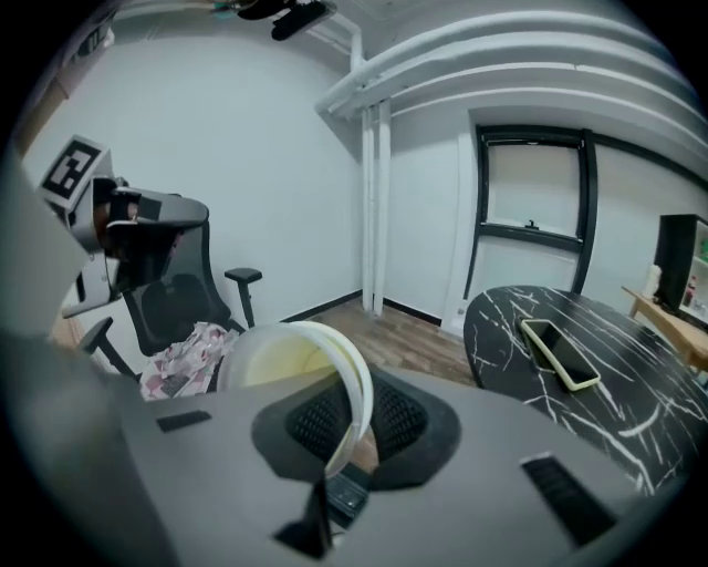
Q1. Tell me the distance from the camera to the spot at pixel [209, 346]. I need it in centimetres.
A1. Around 50.6 cm.

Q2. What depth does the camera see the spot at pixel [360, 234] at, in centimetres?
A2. Around 181.5 cm.

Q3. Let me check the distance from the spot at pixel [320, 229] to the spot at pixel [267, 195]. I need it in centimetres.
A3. Around 54.1 cm.

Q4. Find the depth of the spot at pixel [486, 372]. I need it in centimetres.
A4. Around 18.3 cm.

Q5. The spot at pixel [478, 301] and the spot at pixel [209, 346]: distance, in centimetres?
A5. Around 93.4 cm.

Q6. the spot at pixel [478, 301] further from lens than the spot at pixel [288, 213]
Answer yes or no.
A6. No.

